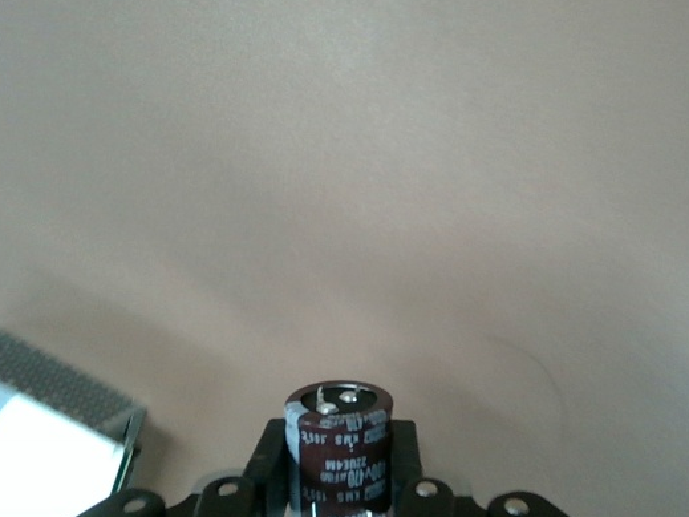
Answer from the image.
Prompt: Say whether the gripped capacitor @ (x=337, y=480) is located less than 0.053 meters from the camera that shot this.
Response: No

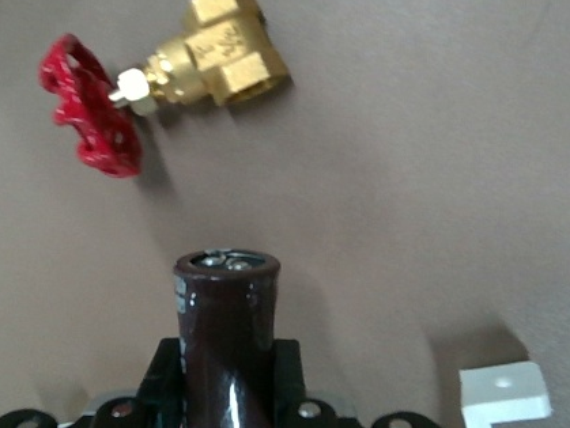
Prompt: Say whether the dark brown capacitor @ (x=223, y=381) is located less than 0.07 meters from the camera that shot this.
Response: No

